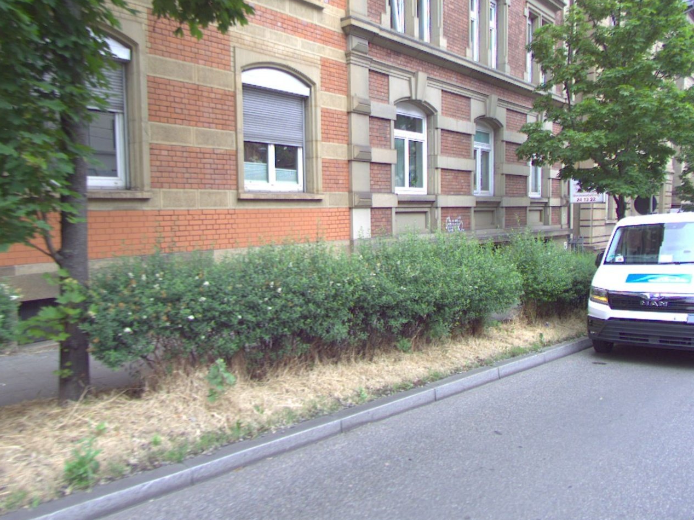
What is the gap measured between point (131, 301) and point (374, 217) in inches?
319

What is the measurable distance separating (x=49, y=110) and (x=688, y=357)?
9.22 meters

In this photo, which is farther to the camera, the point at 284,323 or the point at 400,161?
the point at 400,161

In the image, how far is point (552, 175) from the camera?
768 inches

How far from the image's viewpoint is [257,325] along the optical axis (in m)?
5.01

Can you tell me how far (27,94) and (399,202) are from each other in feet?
32.3

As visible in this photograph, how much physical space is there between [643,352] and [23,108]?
9.25 meters

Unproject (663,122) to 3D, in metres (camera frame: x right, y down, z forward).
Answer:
(7.03, -2.98, 13.36)

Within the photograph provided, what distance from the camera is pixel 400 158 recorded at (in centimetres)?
1339

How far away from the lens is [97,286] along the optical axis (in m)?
4.04

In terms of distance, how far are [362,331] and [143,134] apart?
4037 mm

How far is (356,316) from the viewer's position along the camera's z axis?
6.03m

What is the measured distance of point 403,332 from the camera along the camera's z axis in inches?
283

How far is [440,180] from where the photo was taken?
13.7m

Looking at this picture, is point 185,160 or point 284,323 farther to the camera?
point 185,160

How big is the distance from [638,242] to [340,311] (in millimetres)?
7393

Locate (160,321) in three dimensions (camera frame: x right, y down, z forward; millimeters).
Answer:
(-1422, 452, 3996)

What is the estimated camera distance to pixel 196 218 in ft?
26.6

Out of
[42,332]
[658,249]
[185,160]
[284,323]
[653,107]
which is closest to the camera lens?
[42,332]

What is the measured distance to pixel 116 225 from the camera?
703 cm

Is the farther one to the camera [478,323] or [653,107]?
[653,107]

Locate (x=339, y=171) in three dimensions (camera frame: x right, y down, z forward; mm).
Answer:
(-162, -1672, 10743)

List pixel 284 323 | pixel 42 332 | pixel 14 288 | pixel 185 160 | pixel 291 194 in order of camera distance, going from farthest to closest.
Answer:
pixel 291 194 > pixel 185 160 > pixel 284 323 > pixel 42 332 > pixel 14 288
